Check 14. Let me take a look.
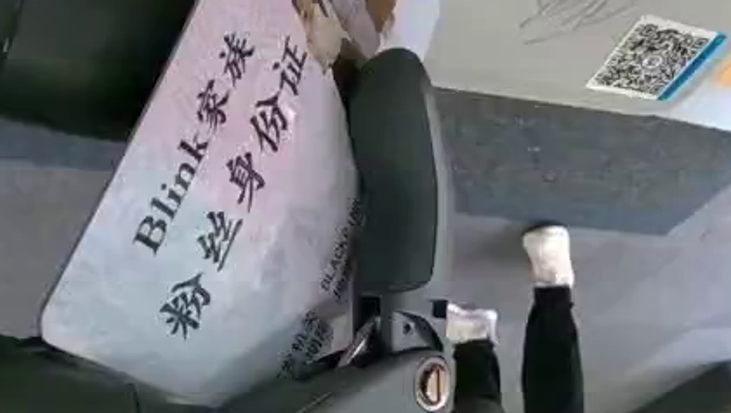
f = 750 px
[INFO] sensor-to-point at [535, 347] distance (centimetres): 179
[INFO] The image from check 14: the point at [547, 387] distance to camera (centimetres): 173
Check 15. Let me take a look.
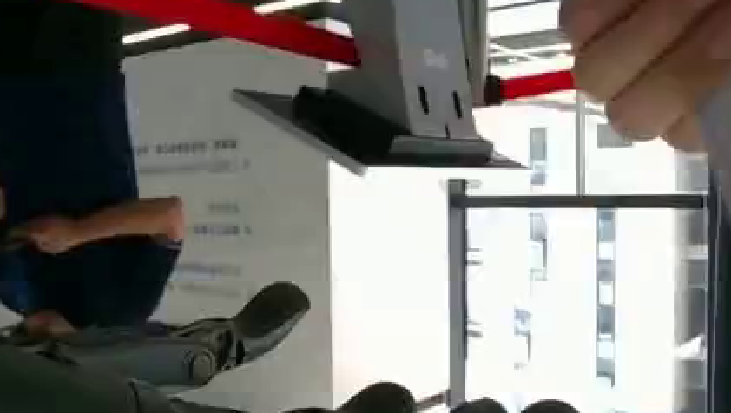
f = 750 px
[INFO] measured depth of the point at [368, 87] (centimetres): 126
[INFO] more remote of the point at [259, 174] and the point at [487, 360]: point at [487, 360]
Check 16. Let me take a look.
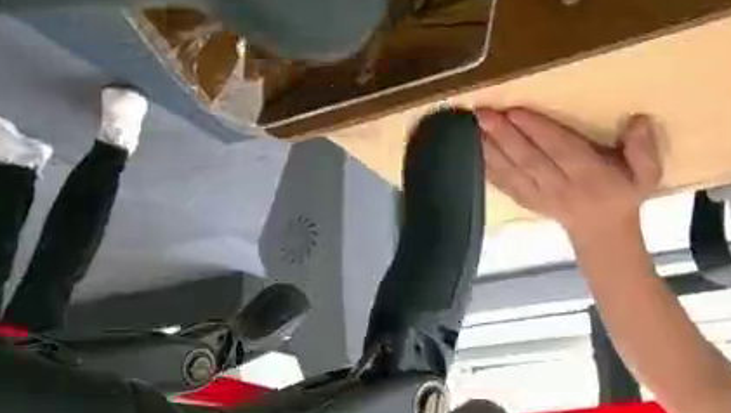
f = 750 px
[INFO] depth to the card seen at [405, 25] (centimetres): 17
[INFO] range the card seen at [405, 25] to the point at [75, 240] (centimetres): 184
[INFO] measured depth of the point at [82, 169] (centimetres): 193
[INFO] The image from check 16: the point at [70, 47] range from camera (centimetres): 179
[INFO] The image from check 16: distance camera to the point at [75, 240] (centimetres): 186
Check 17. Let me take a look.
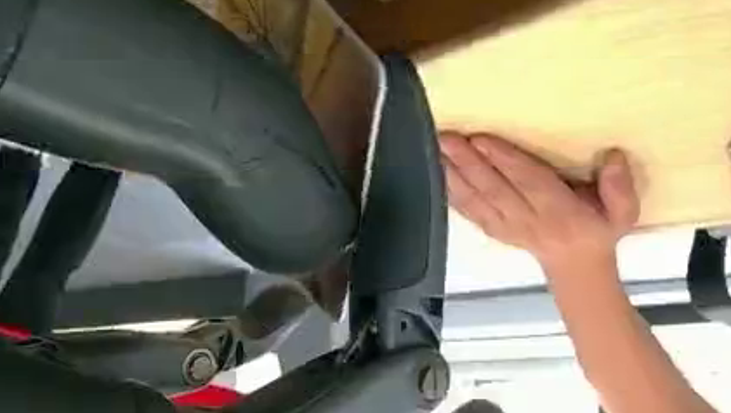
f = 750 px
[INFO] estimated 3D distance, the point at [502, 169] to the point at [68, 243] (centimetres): 158
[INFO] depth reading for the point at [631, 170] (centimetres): 51
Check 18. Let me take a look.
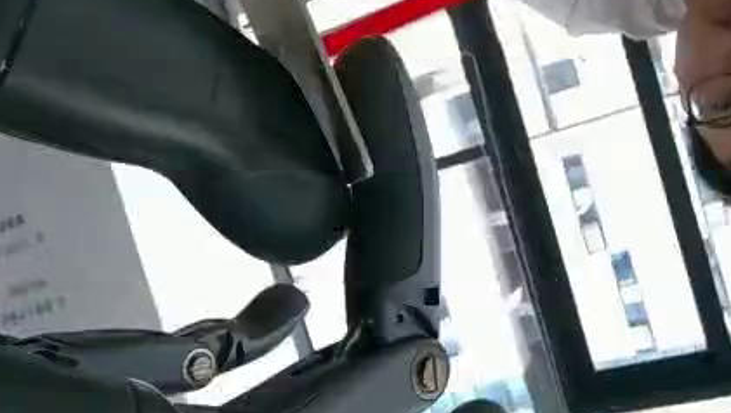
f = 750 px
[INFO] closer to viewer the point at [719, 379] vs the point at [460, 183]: point at [719, 379]
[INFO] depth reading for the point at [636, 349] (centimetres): 348
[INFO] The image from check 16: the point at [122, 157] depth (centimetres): 198
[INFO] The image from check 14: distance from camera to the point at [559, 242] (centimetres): 185
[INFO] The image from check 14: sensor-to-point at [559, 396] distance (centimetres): 172
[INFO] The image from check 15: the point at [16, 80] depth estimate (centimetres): 179
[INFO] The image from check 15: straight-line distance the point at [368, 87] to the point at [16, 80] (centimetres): 99
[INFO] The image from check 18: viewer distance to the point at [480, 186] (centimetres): 383
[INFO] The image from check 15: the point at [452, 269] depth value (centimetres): 414
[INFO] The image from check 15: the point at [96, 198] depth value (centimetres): 188
